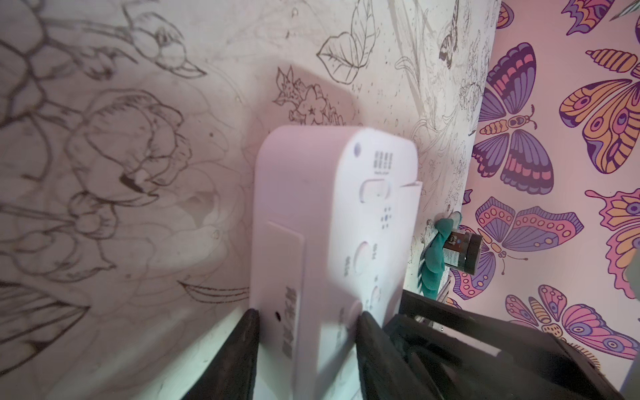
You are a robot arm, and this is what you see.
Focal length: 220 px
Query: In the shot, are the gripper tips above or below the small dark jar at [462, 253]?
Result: below
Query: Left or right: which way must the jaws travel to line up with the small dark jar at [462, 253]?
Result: right
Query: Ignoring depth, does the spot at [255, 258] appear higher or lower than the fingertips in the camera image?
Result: higher
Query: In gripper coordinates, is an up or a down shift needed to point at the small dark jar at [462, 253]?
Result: down
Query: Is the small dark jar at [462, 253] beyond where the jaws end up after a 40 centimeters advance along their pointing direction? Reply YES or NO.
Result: NO
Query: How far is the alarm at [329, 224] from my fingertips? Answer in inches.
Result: 2.0 inches
